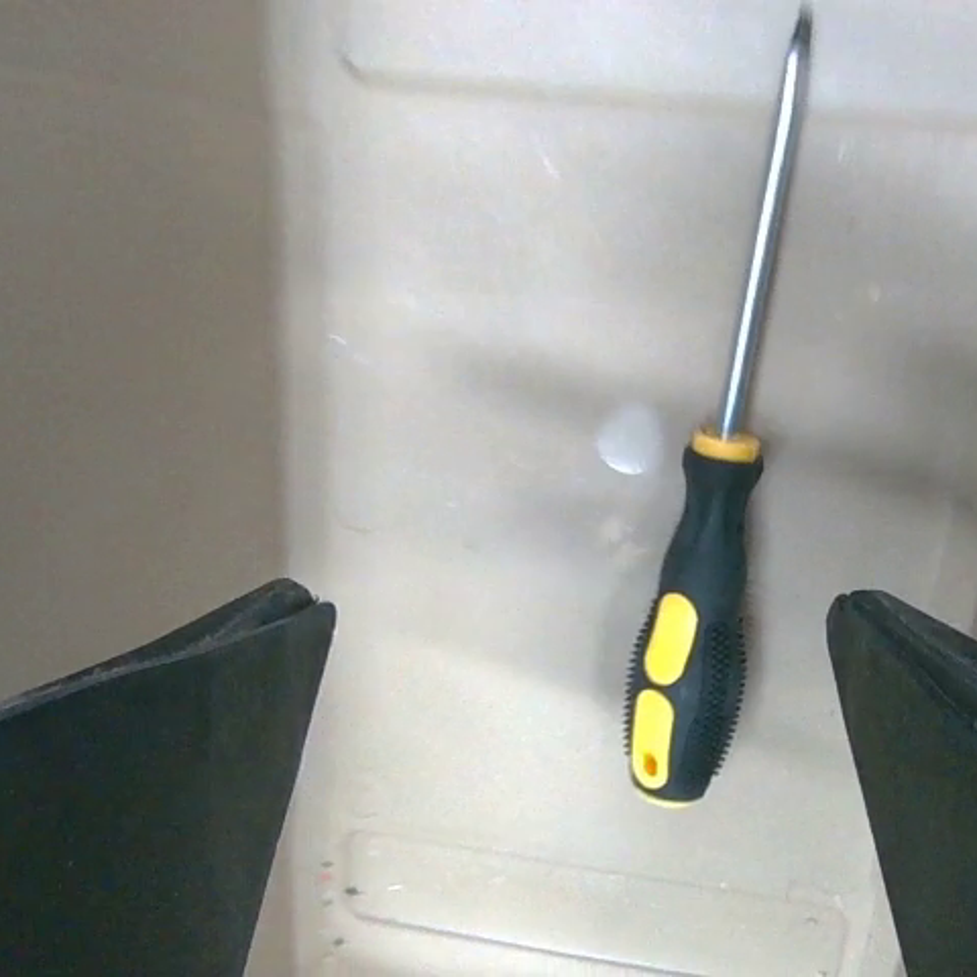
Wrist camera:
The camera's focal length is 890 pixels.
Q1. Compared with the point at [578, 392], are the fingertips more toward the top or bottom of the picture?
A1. Bottom.

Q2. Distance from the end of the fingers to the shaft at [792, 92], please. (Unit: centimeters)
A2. ~13.2 cm.

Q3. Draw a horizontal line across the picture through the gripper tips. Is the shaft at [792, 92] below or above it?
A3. Above.

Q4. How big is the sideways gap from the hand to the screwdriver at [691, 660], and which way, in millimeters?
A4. 28 mm right.

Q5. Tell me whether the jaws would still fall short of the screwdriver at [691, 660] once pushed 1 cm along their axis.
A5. Yes.

